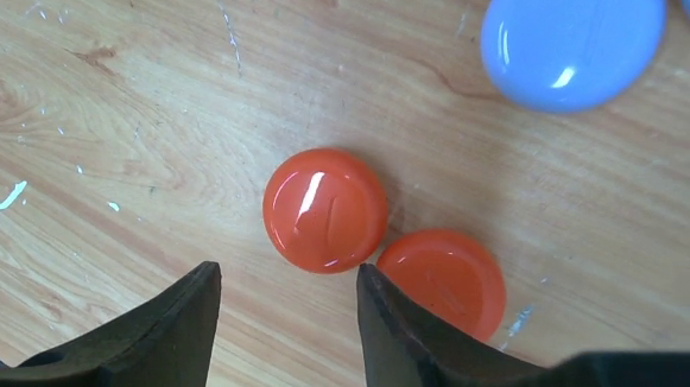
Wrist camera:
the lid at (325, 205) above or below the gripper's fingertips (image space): above
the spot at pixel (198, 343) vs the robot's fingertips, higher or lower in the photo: lower
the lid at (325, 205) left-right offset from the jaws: right 13 millimeters
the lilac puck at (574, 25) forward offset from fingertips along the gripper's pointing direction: 47 millimeters
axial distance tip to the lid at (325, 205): 32 millimeters
